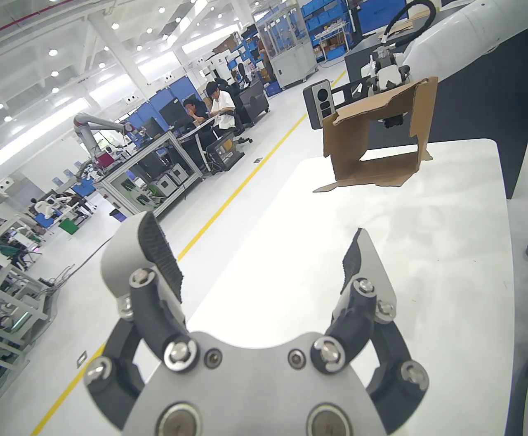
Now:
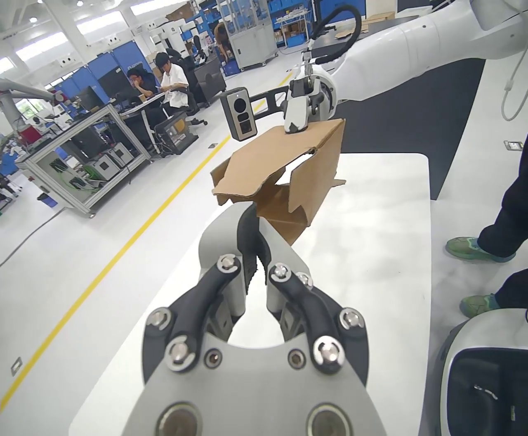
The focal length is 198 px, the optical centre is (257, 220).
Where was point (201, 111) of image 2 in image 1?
[246, 131]
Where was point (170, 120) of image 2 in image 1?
[219, 140]
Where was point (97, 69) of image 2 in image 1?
[157, 103]
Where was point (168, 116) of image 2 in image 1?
[218, 137]
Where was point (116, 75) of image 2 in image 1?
[174, 105]
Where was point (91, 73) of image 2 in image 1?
[152, 107]
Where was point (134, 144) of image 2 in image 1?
[189, 164]
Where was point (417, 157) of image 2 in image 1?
[486, 141]
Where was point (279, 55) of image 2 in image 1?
[319, 70]
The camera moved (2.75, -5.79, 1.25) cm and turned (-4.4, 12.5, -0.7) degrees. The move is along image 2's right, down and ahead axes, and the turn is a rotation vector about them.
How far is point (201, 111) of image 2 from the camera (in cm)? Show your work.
Same point in image 1: (246, 131)
Lens distortion: small
Without the rotation = (246, 131) rotated by (4.4, -12.5, 0.7) degrees = (201, 108)
Parallax in y = 108 - 111 = -3 px, too small to triangulate
Depth ≈ 379.6 cm
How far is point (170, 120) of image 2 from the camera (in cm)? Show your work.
Same point in image 1: (219, 140)
Lens distortion: small
Without the rotation = (219, 140) rotated by (4.4, -12.5, 0.7) degrees = (170, 114)
Parallax in y = 114 - 120 = -6 px, too small to triangulate
Depth ≈ 264.6 cm
